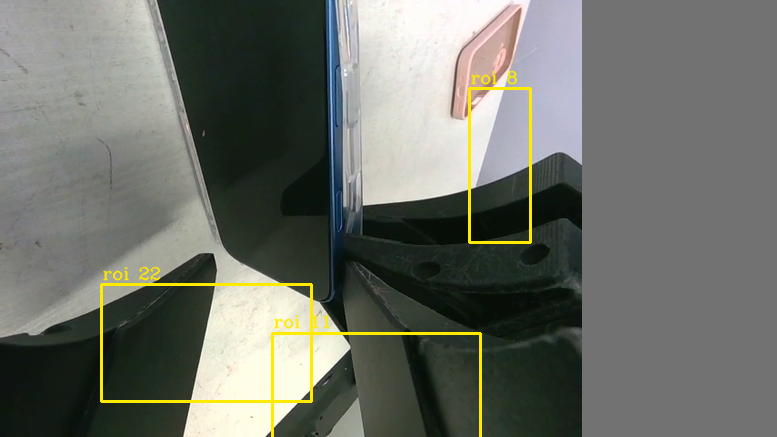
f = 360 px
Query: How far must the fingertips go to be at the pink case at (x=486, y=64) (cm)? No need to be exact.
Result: 38
